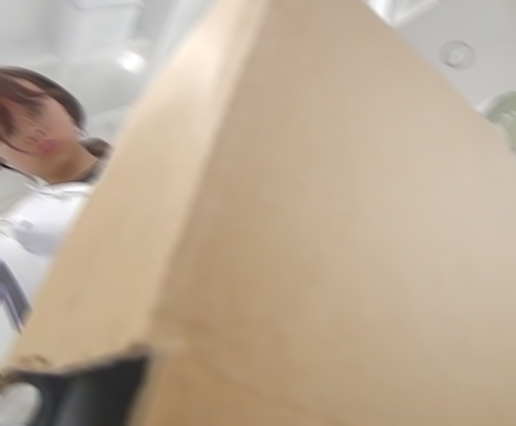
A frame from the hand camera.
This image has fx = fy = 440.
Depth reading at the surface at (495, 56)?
12.6 centimeters

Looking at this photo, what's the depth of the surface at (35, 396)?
7.1 centimeters

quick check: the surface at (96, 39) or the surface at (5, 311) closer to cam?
the surface at (5, 311)

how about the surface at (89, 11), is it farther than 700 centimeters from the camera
nope

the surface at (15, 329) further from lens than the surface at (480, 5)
yep

